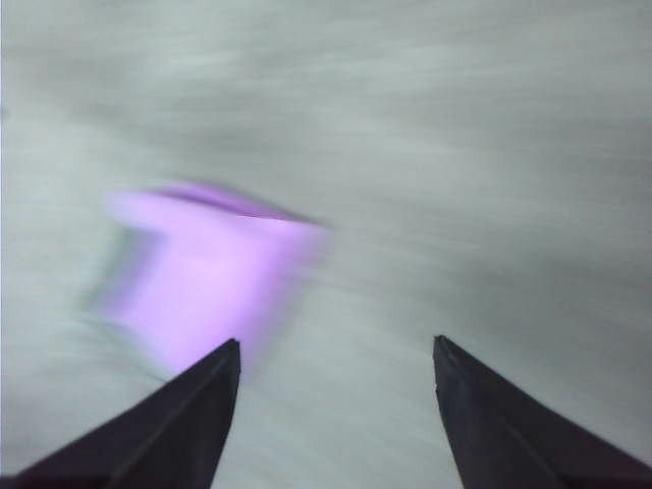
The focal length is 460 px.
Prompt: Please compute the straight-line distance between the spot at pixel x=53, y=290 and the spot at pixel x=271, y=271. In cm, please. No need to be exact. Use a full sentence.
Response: The distance separating the spot at pixel x=53, y=290 and the spot at pixel x=271, y=271 is roughly 19 cm.

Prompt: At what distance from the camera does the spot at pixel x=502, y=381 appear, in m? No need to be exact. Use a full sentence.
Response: The estimated depth of the spot at pixel x=502, y=381 from the camera is 0.10 m.

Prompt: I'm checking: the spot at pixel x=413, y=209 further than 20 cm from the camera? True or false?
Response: True

